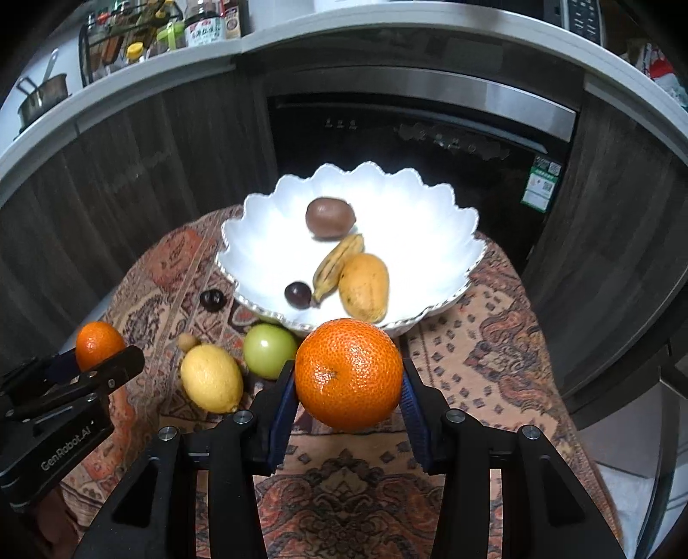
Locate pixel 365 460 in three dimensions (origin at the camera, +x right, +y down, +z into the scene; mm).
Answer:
(15, 127, 177)

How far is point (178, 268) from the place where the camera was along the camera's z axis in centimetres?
33.7

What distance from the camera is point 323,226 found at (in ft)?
1.04

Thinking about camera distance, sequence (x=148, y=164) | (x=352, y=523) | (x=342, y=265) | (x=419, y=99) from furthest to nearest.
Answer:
(x=148, y=164) > (x=419, y=99) > (x=342, y=265) > (x=352, y=523)

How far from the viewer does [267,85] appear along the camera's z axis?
42.7 centimetres

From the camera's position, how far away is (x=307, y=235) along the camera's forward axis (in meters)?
0.34

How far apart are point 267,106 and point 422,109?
1.166 ft

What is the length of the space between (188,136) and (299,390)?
0.56 m

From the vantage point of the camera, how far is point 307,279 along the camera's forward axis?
30.0 centimetres

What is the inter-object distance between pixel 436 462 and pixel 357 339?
0.177 feet

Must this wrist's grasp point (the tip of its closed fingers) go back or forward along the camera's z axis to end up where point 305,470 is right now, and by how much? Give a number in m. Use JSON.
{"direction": "forward", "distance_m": 0.044}

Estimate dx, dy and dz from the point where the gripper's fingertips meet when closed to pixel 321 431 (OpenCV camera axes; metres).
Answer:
(-0.021, 0.073, 0.067)

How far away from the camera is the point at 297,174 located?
1.899 feet

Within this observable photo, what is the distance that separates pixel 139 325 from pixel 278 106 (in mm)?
505

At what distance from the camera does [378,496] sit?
15.5 cm

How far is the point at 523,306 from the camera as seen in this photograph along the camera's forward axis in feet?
0.86

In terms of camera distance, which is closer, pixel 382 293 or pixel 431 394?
pixel 431 394

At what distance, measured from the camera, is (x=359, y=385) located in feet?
0.30

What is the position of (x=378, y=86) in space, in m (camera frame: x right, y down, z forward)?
(0.052, -0.343, 0.332)

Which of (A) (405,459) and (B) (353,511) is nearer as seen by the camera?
(B) (353,511)

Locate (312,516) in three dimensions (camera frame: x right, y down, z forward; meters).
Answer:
(-0.026, 0.164, 0.147)

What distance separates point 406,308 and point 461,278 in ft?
0.20

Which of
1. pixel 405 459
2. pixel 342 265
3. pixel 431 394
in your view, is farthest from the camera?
pixel 342 265

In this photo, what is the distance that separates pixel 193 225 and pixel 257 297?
28.8 centimetres

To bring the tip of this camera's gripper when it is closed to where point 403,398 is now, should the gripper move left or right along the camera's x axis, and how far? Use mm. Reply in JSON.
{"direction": "right", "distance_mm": 22}

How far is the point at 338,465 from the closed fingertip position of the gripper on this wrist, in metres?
0.11

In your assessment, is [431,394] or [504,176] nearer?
[431,394]
